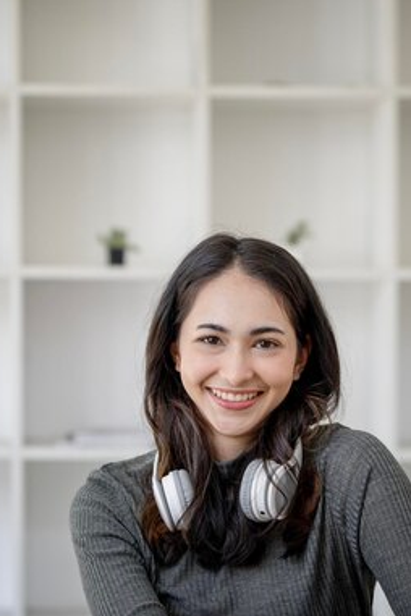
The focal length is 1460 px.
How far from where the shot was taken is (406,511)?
2076 millimetres

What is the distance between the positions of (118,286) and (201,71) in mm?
673

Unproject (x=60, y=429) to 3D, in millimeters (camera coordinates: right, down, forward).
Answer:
(-408, 342, 4113)

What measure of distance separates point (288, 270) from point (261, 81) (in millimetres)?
2031

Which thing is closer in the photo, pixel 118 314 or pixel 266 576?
pixel 266 576

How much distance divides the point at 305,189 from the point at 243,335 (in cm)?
208

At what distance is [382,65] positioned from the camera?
151 inches

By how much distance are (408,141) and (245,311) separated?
2.16m

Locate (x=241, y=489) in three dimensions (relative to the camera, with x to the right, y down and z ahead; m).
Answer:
(0.05, 0.26, 2.06)

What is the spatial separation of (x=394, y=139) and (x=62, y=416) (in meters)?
1.21

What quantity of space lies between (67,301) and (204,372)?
6.71 feet

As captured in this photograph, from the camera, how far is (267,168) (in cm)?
413

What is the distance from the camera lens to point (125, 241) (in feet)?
13.1

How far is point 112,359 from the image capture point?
4115 millimetres

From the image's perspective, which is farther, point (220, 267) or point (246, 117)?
point (246, 117)

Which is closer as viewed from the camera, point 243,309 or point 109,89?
point 243,309

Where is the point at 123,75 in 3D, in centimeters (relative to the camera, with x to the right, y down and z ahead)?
(-23, -66, 411)

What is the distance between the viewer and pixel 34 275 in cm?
378

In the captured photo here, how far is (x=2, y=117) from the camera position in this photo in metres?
4.10

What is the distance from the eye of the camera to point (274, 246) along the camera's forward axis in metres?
2.21

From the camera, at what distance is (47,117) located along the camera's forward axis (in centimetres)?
411
